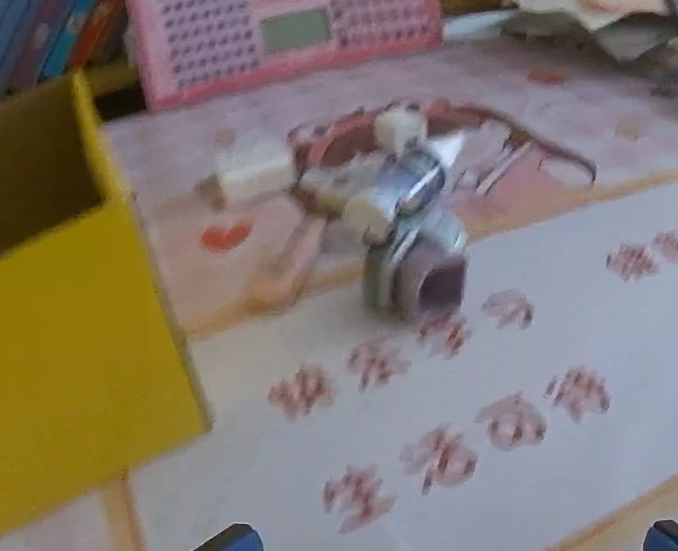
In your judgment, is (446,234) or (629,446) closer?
(629,446)

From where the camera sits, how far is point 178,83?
2.012 ft

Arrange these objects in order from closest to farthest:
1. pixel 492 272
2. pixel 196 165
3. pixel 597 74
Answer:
pixel 492 272 → pixel 196 165 → pixel 597 74

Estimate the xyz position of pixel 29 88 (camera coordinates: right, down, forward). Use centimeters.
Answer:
(-35.6, -21.9, 65.5)

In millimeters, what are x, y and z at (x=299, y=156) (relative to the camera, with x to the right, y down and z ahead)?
(-32, -91, 493)

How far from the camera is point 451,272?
31.0 centimetres

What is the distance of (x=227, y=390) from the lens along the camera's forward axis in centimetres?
30.4

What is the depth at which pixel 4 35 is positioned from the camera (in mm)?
617

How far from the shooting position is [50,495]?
0.26m

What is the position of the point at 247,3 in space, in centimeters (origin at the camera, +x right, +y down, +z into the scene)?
(-10.1, -27.8, 61.7)

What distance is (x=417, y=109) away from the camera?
54.4cm

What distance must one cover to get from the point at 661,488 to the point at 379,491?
0.379 feet

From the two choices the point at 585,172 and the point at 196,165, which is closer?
the point at 585,172

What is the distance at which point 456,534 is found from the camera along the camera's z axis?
0.740ft

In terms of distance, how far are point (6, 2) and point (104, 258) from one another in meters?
0.56

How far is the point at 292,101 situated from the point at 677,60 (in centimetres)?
38.3

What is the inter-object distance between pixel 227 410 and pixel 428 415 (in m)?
0.09

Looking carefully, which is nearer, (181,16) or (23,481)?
(23,481)

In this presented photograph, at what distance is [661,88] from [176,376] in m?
0.53

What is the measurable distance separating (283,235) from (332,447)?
0.562 feet

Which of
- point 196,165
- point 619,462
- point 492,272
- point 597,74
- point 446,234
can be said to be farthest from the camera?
point 597,74

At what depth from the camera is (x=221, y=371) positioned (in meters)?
0.31

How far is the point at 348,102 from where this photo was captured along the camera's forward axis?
57.2cm
